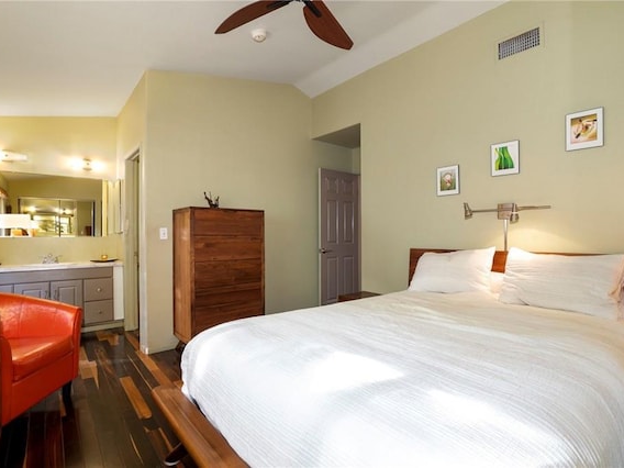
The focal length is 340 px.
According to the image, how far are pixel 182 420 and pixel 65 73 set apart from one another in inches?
136

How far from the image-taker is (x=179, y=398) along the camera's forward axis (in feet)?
5.37

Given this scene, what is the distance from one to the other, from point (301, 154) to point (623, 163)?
3.25 meters

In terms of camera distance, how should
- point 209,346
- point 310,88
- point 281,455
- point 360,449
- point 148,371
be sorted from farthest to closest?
point 310,88 → point 148,371 → point 209,346 → point 281,455 → point 360,449

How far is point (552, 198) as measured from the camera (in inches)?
95.3

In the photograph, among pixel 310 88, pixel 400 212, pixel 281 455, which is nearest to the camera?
pixel 281 455

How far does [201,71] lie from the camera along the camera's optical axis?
367cm

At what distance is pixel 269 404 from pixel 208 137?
10.7 feet

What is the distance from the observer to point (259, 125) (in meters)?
4.15

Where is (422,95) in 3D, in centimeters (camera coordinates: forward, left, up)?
(328, -107, 135)

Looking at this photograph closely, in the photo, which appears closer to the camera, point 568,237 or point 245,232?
point 568,237

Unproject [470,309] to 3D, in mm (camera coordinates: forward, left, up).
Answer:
(2057, -972, -459)

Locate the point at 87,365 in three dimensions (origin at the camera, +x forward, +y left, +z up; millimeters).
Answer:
(3105, 2022, -1182)

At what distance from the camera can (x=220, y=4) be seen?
2.53 m

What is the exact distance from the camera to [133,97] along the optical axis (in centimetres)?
388

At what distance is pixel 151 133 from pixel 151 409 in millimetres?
2512

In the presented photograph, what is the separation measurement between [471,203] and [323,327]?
1937 millimetres

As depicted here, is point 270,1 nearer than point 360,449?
No

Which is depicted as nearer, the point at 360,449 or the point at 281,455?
the point at 360,449

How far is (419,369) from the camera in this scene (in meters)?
1.15

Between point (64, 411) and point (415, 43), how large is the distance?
164 inches

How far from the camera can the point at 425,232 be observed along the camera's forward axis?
327 centimetres

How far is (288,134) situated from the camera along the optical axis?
4401 millimetres
